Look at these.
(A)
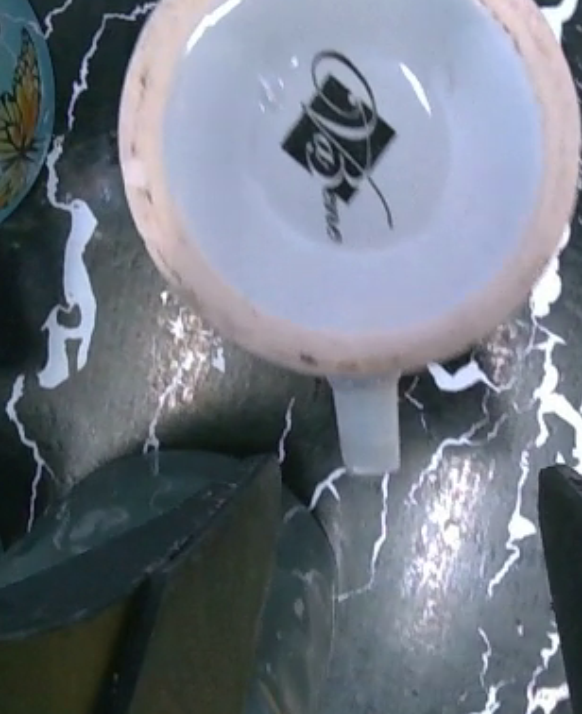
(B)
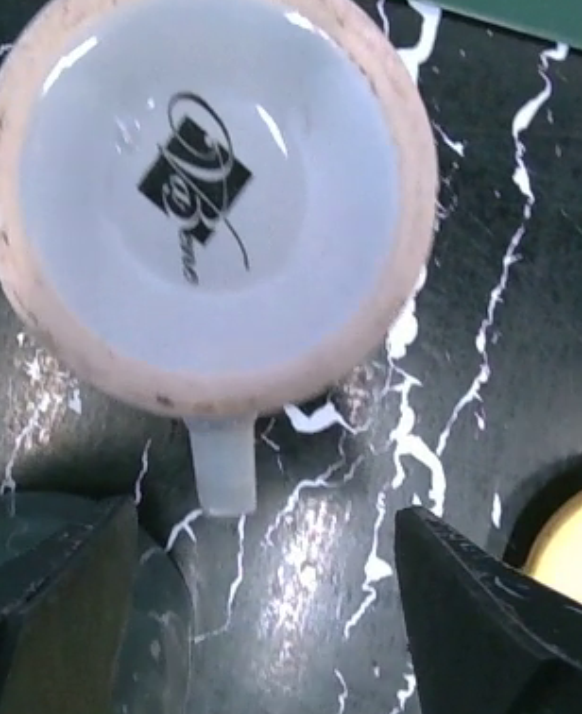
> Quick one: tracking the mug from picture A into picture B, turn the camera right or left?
left
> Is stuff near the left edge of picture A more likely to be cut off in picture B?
yes
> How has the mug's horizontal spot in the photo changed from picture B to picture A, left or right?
right
